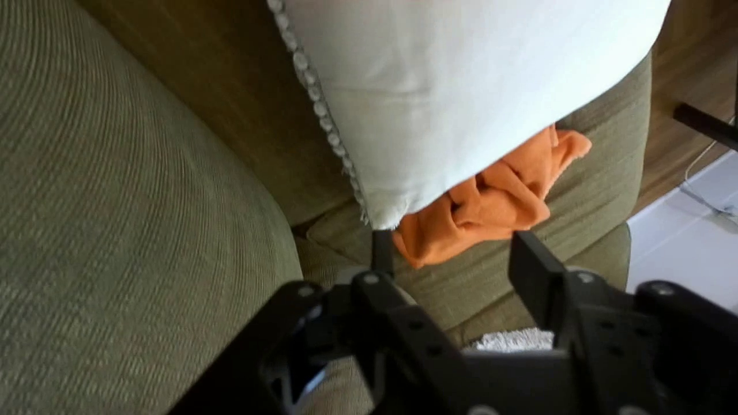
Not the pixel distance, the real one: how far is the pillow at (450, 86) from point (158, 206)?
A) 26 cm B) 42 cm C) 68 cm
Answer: A
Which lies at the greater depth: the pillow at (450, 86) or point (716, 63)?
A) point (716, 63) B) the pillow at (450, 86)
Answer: A
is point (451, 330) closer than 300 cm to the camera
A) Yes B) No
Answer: A
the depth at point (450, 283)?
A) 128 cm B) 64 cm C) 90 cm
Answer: C
